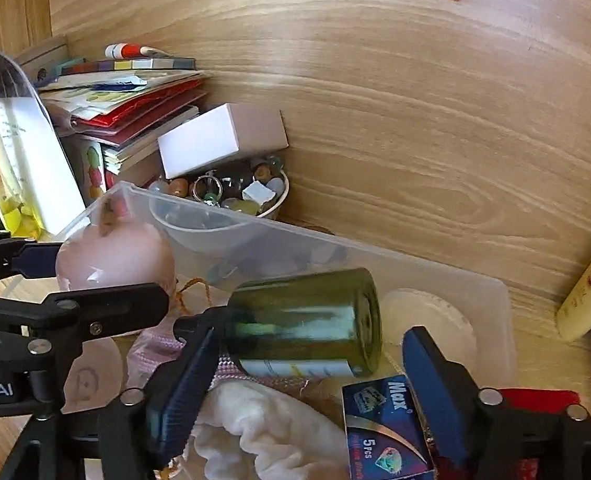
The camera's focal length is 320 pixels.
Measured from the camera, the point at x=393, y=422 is 0.10 m away.
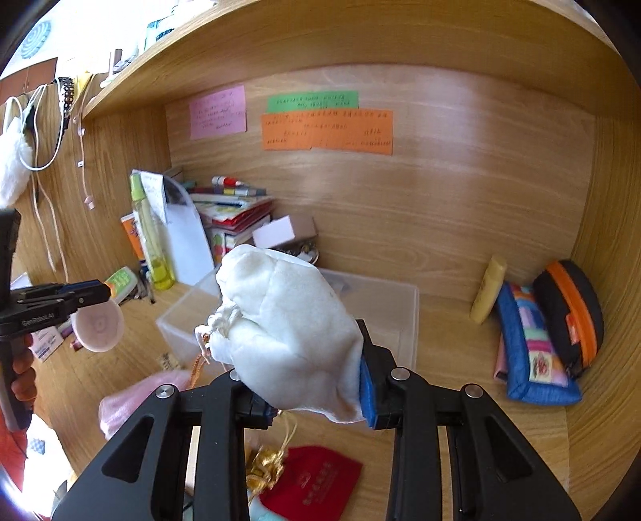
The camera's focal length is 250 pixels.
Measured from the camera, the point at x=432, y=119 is 0.25 m away.
